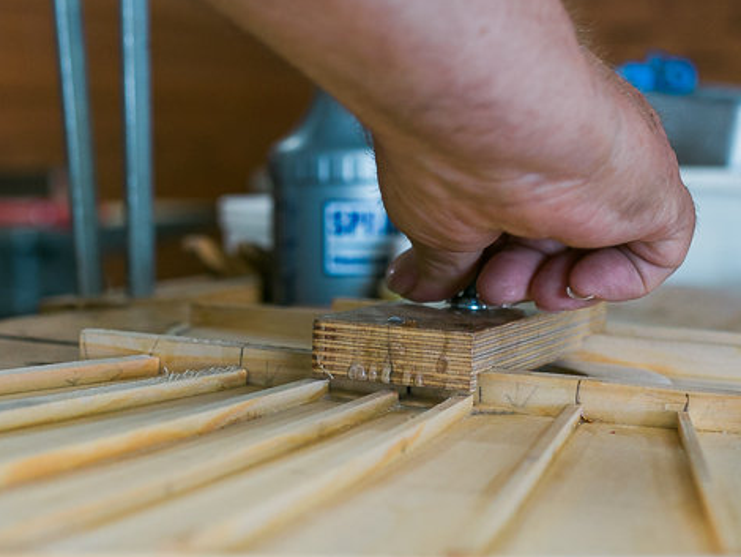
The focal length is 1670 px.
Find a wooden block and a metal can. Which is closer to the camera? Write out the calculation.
Wooden block: pixel (443, 343), depth ~ 54.7 cm
Metal can: pixel (325, 210), depth ~ 76.4 cm
Comparison: 54.7 < 76.4
Closer to the camera: wooden block
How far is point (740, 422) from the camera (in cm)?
52.8
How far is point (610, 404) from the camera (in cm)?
54.4
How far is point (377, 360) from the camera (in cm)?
55.5
